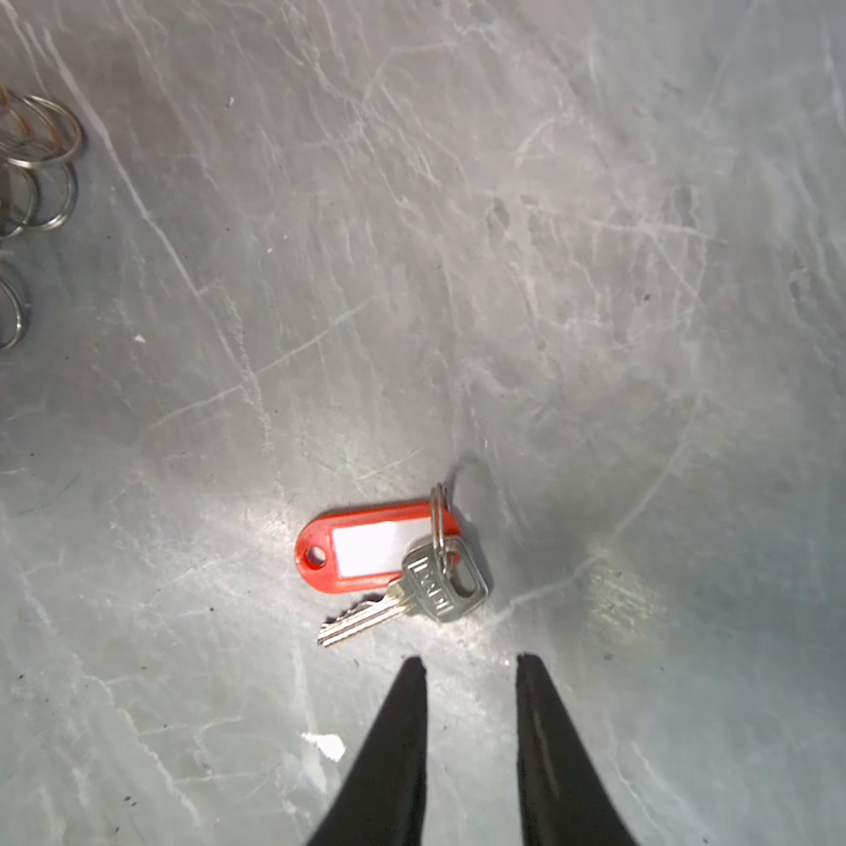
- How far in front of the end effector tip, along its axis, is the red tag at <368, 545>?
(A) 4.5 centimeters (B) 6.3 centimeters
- A
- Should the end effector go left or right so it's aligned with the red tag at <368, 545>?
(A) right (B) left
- B
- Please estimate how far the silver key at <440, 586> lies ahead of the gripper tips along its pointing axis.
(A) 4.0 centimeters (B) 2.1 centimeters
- A
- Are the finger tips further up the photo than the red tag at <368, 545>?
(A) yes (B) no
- B
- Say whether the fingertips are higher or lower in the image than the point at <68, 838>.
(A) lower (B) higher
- B
